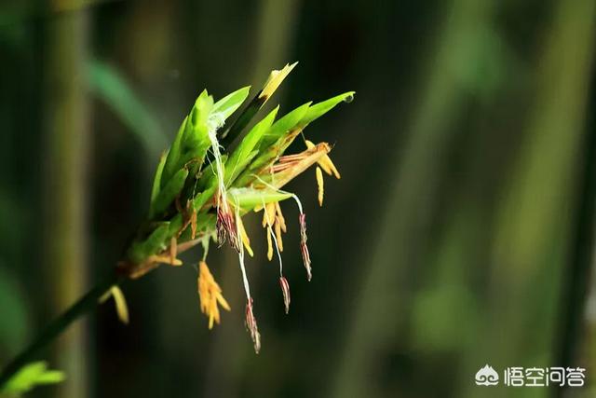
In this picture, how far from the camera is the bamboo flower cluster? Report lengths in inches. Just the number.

6.0

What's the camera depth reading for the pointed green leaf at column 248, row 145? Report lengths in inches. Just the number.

5.9

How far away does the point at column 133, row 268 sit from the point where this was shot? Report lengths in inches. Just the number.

6.4

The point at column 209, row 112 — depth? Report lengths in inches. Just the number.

6.2

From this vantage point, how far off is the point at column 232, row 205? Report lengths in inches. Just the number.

6.1

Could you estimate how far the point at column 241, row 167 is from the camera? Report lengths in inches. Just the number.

6.0

